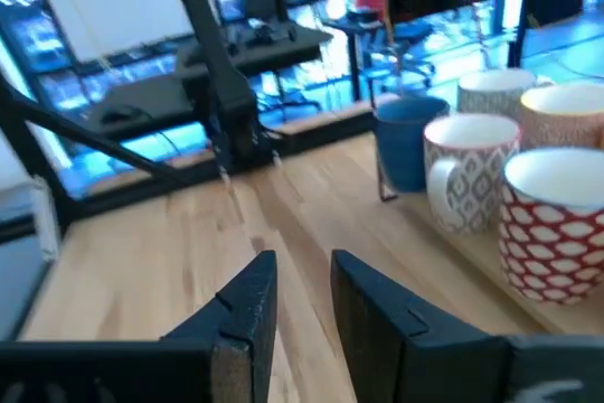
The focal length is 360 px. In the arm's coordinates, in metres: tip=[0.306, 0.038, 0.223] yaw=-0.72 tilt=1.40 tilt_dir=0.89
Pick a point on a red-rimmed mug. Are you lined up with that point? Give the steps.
Red-rimmed mug: pixel (562, 206)
Where the gripper would land if it went straight down: below the picture
Offset right in the picture ≈ 0.164 m
Offset up in the picture ≈ 0.118 m
Picture right, in the arm's axes = (cos(yaw), sin(yaw)) = (cos(-0.72), sin(-0.72)) = (0.752, -0.659)
Picture up, in the arm's axes = (-sin(yaw), cos(yaw)) = (0.659, 0.752)
Move = offset right × picture right + offset up × picture up = 0.164 × (0.752, -0.659) + 0.118 × (0.659, 0.752) = (0.201, -0.019) m
Goal = tip + move = (0.306, 0.038) + (0.201, -0.019) = (0.507, 0.019) m
Length of the move = √(0.201² + (-0.019)²) = 0.202 m
Lined up (within 0.02 m)? 0.202 ≥ 0.02, so no
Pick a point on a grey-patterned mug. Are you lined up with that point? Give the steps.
Grey-patterned mug: pixel (472, 140)
Where the gripper would land if it went straight down: below the picture
Offset right in the picture ≈ 0.160 m
Offset up in the picture ≈ 0.235 m
Picture right, in the arm's axes = (cos(yaw), sin(yaw)) = (cos(-0.72), sin(-0.72)) = (0.752, -0.659)
Picture up, in the arm's axes = (-sin(yaw), cos(yaw)) = (0.659, 0.752)
Move = offset right × picture right + offset up × picture up = 0.160 × (0.752, -0.659) + 0.235 × (0.659, 0.752) = (0.275, 0.071) m
Goal = tip + move = (0.306, 0.038) + (0.275, 0.071) = (0.581, 0.109) m
Length of the move = √(0.275² + 0.071²) = 0.284 m
Lined up (within 0.02 m)? 0.284 ≥ 0.02, so no
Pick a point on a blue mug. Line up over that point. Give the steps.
Blue mug: pixel (400, 147)
Where the gripper would land if it went straight down: below the picture
Offset right in the picture ≈ 0.115 m
Offset up in the picture ≈ 0.311 m
Picture right, in the arm's axes = (cos(yaw), sin(yaw)) = (cos(-0.72), sin(-0.72)) = (0.752, -0.659)
Picture up, in the arm's axes = (-sin(yaw), cos(yaw)) = (0.659, 0.752)
Move = offset right × picture right + offset up × picture up = 0.115 × (0.752, -0.659) + 0.311 × (0.659, 0.752) = (0.291, 0.158) m
Goal = tip + move = (0.306, 0.038) + (0.291, 0.158) = (0.597, 0.196) m
Length of the move = √(0.291² + 0.158²) = 0.331 m
Lined up before the move (within 0.02 m)? 0.331 ≥ 0.02, so no
